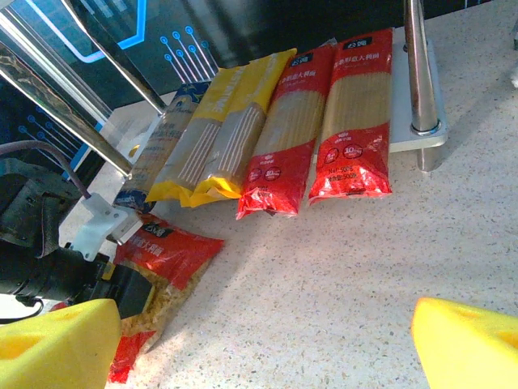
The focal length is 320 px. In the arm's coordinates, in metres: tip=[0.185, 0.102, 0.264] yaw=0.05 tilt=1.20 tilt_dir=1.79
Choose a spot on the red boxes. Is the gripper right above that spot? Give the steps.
Red boxes: at (356, 113)
Going straight down, the gripper lands: below the picture
Offset right in the picture ≈ 0.050 m
Offset up in the picture ≈ 0.275 m
Picture right, in the arm's axes = (cos(yaw), sin(yaw)) = (cos(0.05), sin(0.05)) = (0.999, 0.050)
Picture up, in the arm's axes = (-sin(yaw), cos(yaw)) = (-0.050, 0.999)
Move = offset right * picture right + offset up * picture up = 0.050 * (0.999, 0.050) + 0.275 * (-0.050, 0.999) = (0.036, 0.277) m
Goal = tip + move = (0.185, 0.102) + (0.036, 0.277) = (0.221, 0.379) m
Distance to move = sqrt(0.036^2 + 0.277^2) = 0.279 m
Lined up (within 0.02 m)? 0.279 >= 0.02, so no
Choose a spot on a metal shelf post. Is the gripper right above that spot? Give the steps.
Metal shelf post: at (417, 73)
Going straight down, the gripper lands: below the picture
Offset right in the picture ≈ 0.109 m
Offset up in the picture ≈ 0.243 m
Picture right, in the arm's axes = (cos(yaw), sin(yaw)) = (cos(0.05), sin(0.05)) = (0.999, 0.050)
Picture up, in the arm's axes = (-sin(yaw), cos(yaw)) = (-0.050, 0.999)
Move = offset right * picture right + offset up * picture up = 0.109 * (0.999, 0.050) + 0.243 * (-0.050, 0.999) = (0.097, 0.248) m
Goal = tip + move = (0.185, 0.102) + (0.097, 0.248) = (0.282, 0.350) m
Distance to move = sqrt(0.097^2 + 0.248^2) = 0.266 m
Lined up (within 0.02 m)? 0.266 >= 0.02, so no
